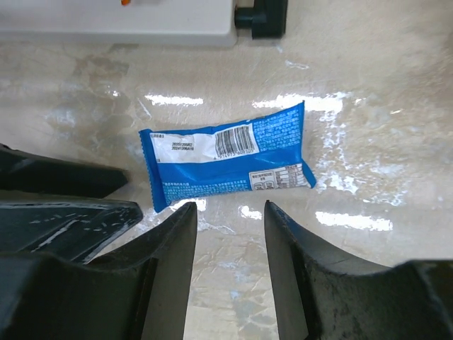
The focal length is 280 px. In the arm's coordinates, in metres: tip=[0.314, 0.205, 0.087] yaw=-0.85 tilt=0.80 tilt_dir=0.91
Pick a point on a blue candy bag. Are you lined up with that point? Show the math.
Blue candy bag: at (252, 154)
Where the gripper would land if lowered straight down: (243, 193)
Offset right in the picture ≈ 0.006 m
Offset up in the picture ≈ 0.028 m
Picture right, in the arm's axes = (cos(yaw), sin(yaw)) = (cos(-0.85), sin(-0.85)) = (0.660, -0.751)
Picture up, in the arm's axes = (-sin(yaw), cos(yaw)) = (0.751, 0.660)
Move = offset right · picture right + offset up · picture up = 0.006 · (0.660, -0.751) + 0.028 · (0.751, 0.660) = (0.025, 0.014) m
New position = tip + move = (0.314, 0.205) + (0.025, 0.014) = (0.339, 0.219) m
Distance to move = √(0.025² + 0.014²) = 0.029 m
Lined up (within 0.02 m)? 0.029 ≥ 0.02, so no
